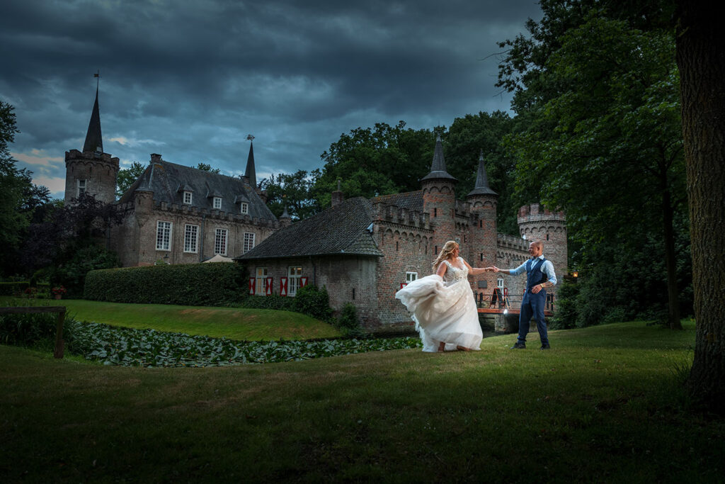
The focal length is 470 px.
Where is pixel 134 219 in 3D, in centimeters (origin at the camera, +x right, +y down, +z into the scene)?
(-1902, -189, 3888)

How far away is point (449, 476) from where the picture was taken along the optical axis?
3369 millimetres

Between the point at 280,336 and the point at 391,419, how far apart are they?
16.0 meters

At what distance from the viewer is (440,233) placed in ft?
96.4

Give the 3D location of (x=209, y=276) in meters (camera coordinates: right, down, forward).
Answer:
(-9.45, 2.14, 28.69)

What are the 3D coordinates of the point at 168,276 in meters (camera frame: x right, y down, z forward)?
(-12.39, 2.17, 29.77)

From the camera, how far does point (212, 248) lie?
43656 mm

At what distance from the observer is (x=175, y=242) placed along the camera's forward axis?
40.9m

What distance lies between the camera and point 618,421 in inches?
161

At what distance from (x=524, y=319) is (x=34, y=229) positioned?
40.7m

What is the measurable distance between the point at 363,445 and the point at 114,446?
2.11 meters

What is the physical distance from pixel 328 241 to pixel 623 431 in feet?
74.6

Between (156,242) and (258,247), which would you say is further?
(156,242)

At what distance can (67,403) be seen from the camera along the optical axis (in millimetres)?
5059

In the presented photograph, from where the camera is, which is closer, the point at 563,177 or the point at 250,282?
the point at 563,177

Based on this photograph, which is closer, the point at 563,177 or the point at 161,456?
the point at 161,456

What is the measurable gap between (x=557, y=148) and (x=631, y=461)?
1071 centimetres

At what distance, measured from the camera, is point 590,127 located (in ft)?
42.8

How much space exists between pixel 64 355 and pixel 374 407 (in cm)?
861

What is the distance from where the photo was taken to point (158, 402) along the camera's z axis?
5.10 metres

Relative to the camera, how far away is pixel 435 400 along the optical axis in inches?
188

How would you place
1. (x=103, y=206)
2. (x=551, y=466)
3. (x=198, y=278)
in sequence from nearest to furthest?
1. (x=551, y=466)
2. (x=198, y=278)
3. (x=103, y=206)

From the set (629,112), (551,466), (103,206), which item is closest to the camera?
(551,466)
